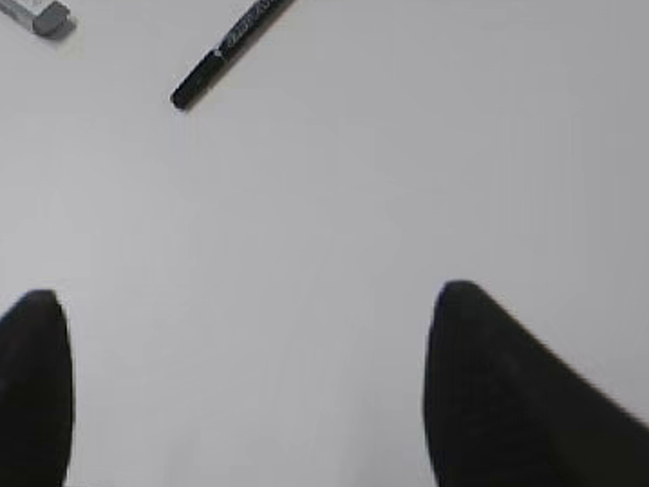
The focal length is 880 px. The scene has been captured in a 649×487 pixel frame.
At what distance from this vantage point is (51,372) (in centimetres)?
10.8

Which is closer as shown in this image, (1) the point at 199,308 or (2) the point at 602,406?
(2) the point at 602,406

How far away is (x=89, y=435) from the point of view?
312 millimetres

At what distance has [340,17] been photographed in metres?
0.385

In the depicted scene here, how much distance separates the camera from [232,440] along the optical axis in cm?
31.5

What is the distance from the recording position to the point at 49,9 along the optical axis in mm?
362

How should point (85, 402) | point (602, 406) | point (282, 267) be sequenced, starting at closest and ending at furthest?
point (602, 406) → point (85, 402) → point (282, 267)

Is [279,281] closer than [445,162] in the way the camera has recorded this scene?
Yes

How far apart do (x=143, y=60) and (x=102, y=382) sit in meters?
0.137

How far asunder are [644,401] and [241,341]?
0.146 metres

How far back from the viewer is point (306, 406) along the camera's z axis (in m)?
0.322

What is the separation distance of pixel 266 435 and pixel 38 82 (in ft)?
0.564

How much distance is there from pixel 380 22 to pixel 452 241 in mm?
105

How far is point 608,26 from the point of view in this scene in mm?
394

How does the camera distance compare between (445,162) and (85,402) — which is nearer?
(85,402)

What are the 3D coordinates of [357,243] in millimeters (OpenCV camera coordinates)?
(13, 0, 346)

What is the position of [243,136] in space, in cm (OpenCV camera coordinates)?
(-3.3, -4.4, 35.9)

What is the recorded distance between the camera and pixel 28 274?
1.084 ft

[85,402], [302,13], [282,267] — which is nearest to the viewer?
[85,402]

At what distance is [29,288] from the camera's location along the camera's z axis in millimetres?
328

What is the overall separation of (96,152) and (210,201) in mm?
51

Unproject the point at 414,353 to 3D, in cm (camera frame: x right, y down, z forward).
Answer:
(3.3, 4.0, 33.2)

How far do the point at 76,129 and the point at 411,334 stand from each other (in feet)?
0.511
